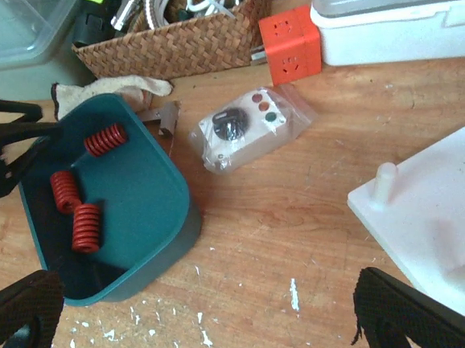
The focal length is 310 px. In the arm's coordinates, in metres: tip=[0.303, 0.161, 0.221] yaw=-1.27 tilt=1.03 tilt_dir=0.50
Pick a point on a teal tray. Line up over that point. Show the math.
Teal tray: pixel (152, 194)
Where the gripper would land: (288, 332)
Gap right in the picture ≈ -0.140 m
Gap up in the picture ≈ 0.152 m
Picture right, in the arm's axes = (cos(yaw), sin(yaw)) = (cos(-1.27), sin(-1.27)) = (0.296, -0.955)
Picture up, in the arm's axes = (-sin(yaw), cos(yaw)) = (0.955, 0.296)
Move = gap right × picture right + gap up × picture up = -0.140 × (0.296, -0.955) + 0.152 × (0.955, 0.296) = (0.104, 0.179) m
Target = tip + move = (0.303, 0.161) + (0.104, 0.179) = (0.407, 0.340) m
Distance to move = √(0.104² + 0.179²) = 0.207 m
Lined up before moving (within 0.02 m)? 0.207 ≥ 0.02, so no
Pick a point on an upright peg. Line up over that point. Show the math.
Upright peg: pixel (384, 182)
Where the gripper would land: (288, 332)
Gap right in the picture ≈ 0.091 m
Gap up in the picture ≈ 0.093 m
Picture right, in the arm's axes = (cos(yaw), sin(yaw)) = (cos(-1.27), sin(-1.27)) = (0.296, -0.955)
Picture up, in the arm's axes = (-sin(yaw), cos(yaw)) = (0.955, 0.296)
Move = gap right × picture right + gap up × picture up = 0.091 × (0.296, -0.955) + 0.093 × (0.955, 0.296) = (0.116, -0.059) m
Target = tip + move = (0.303, 0.161) + (0.116, -0.059) = (0.419, 0.102) m
Distance to move = √(0.116² + (-0.059)²) = 0.130 m
Lined up before moving (within 0.02 m)? 0.130 ≥ 0.02, so no
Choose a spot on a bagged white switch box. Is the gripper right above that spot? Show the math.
Bagged white switch box: pixel (244, 129)
Where the gripper would land: (288, 332)
Gap right in the picture ≈ -0.016 m
Gap up in the picture ≈ 0.187 m
Picture right, in the arm's axes = (cos(yaw), sin(yaw)) = (cos(-1.27), sin(-1.27)) = (0.296, -0.955)
Picture up, in the arm's axes = (-sin(yaw), cos(yaw)) = (0.955, 0.296)
Move = gap right × picture right + gap up × picture up = -0.016 × (0.296, -0.955) + 0.187 × (0.955, 0.296) = (0.174, 0.071) m
Target = tip + move = (0.303, 0.161) + (0.174, 0.071) = (0.477, 0.232) m
Distance to move = √(0.174² + 0.071²) = 0.188 m
Lined up (within 0.02 m)? 0.188 ≥ 0.02, so no
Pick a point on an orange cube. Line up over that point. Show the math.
Orange cube: pixel (290, 45)
Where the gripper would land: (288, 332)
Gap right in the picture ≈ 0.045 m
Gap up in the picture ≈ 0.275 m
Picture right, in the arm's axes = (cos(yaw), sin(yaw)) = (cos(-1.27), sin(-1.27)) = (0.296, -0.955)
Picture up, in the arm's axes = (-sin(yaw), cos(yaw)) = (0.955, 0.296)
Move = gap right × picture right + gap up × picture up = 0.045 × (0.296, -0.955) + 0.275 × (0.955, 0.296) = (0.276, 0.038) m
Target = tip + move = (0.303, 0.161) + (0.276, 0.038) = (0.579, 0.199) m
Distance to move = √(0.276² + 0.038²) = 0.279 m
Lined up before moving (within 0.02 m)? 0.279 ≥ 0.02, so no
